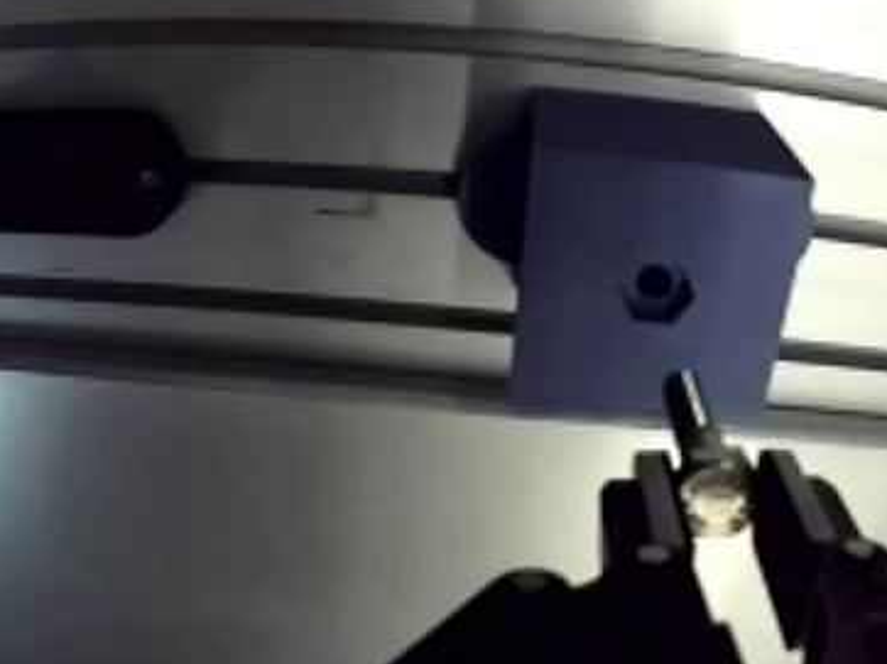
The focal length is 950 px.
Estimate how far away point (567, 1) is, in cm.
27.5
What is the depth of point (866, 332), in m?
0.336
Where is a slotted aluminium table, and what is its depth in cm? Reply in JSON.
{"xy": [251, 540], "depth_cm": 38.0}
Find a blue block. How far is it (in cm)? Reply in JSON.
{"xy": [648, 258], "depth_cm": 24.8}
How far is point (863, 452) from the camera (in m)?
0.352
